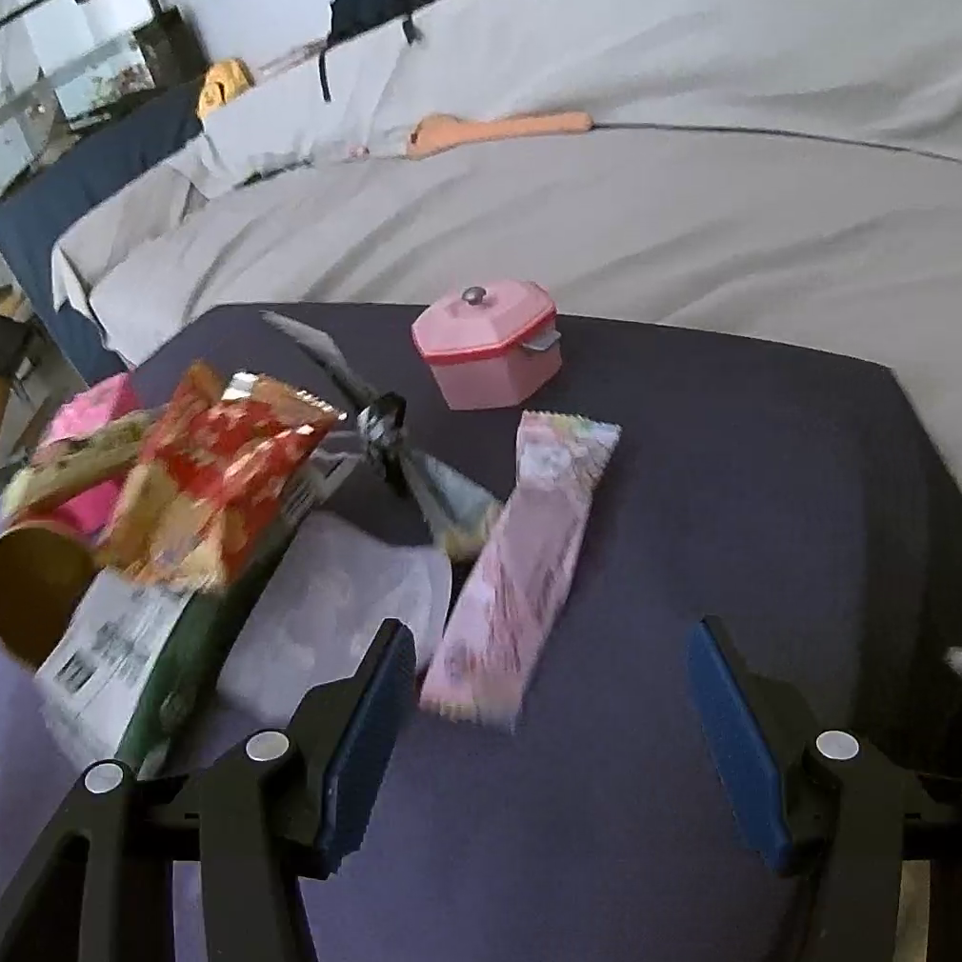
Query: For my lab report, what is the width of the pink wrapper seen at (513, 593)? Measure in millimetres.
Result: about 29mm
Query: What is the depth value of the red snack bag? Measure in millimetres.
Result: about 177mm
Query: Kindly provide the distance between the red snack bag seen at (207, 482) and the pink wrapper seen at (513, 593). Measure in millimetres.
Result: about 111mm
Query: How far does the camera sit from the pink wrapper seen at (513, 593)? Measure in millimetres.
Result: about 175mm
